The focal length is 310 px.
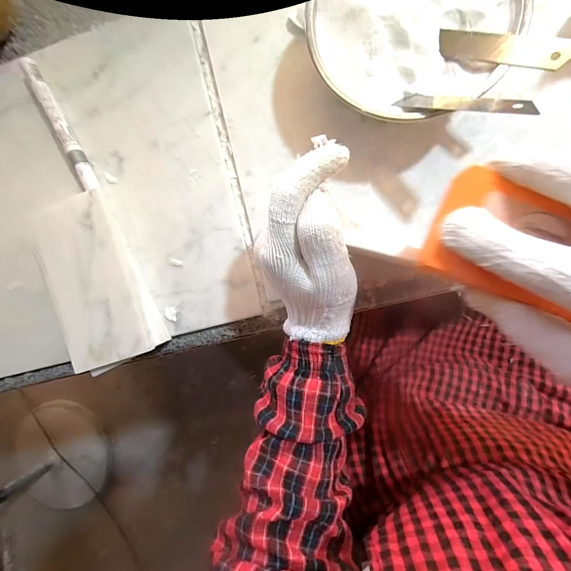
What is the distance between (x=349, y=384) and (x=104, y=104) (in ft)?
1.12

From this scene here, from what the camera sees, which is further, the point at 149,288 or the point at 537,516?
the point at 149,288

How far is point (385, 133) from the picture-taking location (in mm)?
271

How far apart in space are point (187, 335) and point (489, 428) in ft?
1.01

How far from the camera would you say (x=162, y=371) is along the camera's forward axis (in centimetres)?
121.4

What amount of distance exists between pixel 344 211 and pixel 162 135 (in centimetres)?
18.6

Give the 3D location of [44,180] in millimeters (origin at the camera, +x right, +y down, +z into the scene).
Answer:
(-232, -101, 301)

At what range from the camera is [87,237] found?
0.910ft

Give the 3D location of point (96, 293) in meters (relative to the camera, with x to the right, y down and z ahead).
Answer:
(-0.169, 0.007, 0.280)

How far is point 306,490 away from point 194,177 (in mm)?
275

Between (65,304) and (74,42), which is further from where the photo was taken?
(74,42)

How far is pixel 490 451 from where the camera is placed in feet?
0.91

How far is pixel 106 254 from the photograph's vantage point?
27.7cm

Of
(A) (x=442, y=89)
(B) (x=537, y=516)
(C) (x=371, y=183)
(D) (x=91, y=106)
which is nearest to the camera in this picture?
(B) (x=537, y=516)

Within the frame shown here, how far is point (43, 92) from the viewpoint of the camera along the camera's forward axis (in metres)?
0.30

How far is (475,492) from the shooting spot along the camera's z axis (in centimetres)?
20.8

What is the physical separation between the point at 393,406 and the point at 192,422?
3.194 feet

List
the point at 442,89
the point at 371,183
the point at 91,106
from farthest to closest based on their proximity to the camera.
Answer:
the point at 91,106 → the point at 371,183 → the point at 442,89

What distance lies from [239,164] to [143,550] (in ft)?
5.15

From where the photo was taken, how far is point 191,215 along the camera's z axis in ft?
0.97

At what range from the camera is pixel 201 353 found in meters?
1.17

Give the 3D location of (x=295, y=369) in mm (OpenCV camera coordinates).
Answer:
(8, 64, 236)
